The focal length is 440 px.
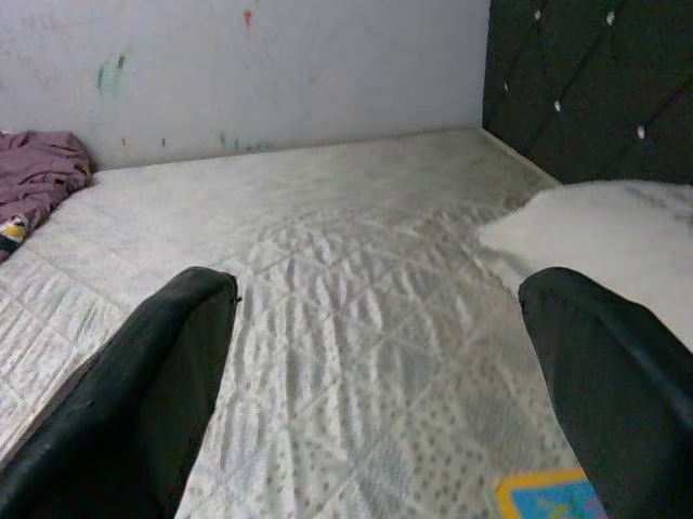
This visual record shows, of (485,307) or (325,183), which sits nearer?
(485,307)

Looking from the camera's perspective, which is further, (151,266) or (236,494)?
(151,266)

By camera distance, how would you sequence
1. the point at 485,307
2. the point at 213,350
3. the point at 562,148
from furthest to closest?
the point at 562,148 → the point at 485,307 → the point at 213,350

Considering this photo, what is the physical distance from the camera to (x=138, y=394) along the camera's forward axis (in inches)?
2.38

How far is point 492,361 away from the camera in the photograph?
0.582 meters

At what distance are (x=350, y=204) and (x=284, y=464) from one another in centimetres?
63.9

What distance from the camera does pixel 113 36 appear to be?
3.992 feet

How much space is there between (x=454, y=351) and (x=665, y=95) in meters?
0.546

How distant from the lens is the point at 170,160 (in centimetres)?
139.8

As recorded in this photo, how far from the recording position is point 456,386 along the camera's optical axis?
54.9cm

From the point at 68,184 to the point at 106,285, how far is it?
1.860ft

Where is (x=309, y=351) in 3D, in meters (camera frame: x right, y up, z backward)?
(-0.054, -0.137, -0.619)

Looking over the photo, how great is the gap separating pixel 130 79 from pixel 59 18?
0.212 m

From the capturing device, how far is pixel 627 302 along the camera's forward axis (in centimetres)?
7.8

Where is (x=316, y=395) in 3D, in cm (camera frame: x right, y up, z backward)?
(-3.9, -17.7, -55.4)

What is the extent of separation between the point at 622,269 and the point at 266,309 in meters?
0.492

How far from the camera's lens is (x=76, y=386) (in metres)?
0.058

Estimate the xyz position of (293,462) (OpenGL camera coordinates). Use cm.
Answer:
(-5.8, -22.5, -47.7)

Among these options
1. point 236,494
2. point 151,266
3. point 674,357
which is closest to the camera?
point 674,357

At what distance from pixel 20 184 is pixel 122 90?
1.251 ft

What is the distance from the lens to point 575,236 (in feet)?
1.880

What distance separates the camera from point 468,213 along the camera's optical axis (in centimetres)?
93.1
